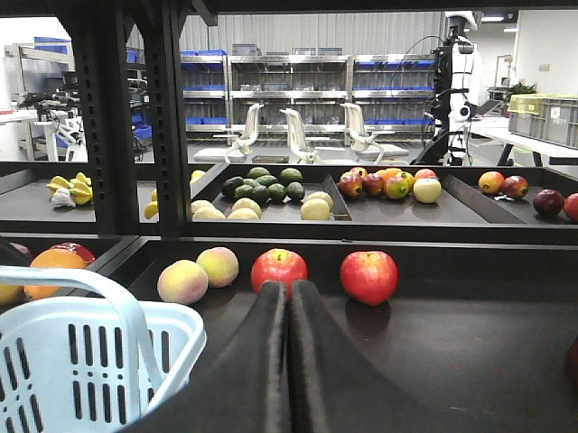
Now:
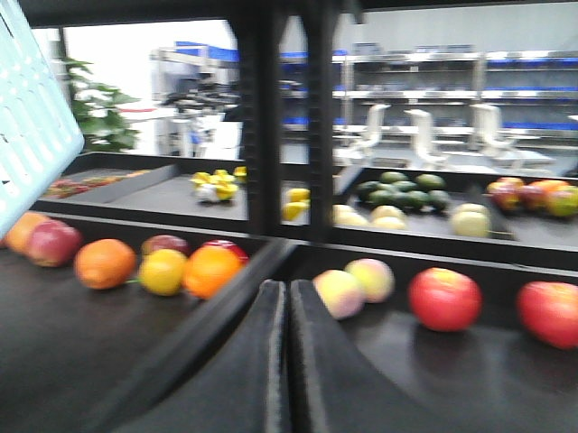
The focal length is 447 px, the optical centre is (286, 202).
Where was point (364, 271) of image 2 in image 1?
[209, 259]
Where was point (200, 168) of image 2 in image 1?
[61, 172]
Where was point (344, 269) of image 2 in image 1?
[196, 259]
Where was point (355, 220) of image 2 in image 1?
[212, 213]
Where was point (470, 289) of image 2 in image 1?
[298, 263]
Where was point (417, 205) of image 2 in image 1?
[277, 196]
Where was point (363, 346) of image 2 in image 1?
[206, 326]
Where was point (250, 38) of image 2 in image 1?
[89, 37]
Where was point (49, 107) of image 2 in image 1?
out of view
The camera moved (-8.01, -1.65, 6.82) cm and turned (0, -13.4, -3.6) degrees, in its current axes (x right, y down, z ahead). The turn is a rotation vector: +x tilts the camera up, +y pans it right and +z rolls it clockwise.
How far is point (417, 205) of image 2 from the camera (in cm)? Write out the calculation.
In image 1: (277, 196)
Lens distortion: small
Without the rotation = (277, 196) rotated by (0, 13.4, 3.6) degrees = (383, 199)
Shift in x = 383 − 417 = -34 px
Pixels from centre = 383 − 286 = 97 px
Depth = (focal length × move right − pixels from centre × move ahead) / shift = (447 × (-8.01) − 97 × 6.82) / (-34) = (-3580.47 − 661.54) / (-34) = -4242.01 / (-34) = 124.8 cm
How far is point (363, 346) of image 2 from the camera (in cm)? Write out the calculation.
In image 1: (206, 326)
Lens distortion: small
Without the rotation = (206, 326) rotated by (0, 13.4, 3.6) degrees = (304, 322)
Shift in x = 304 − 363 = -59 px
Pixels from centre = 304 − 286 = 18 px
Depth = (focal length × move right − pixels from centre × move ahead) / shift = (447 × (-8.01) − 18 × 6.82) / (-59) = (-3580.47 − 122.76) / (-59) = -3703.23 / (-59) = 62.8 cm
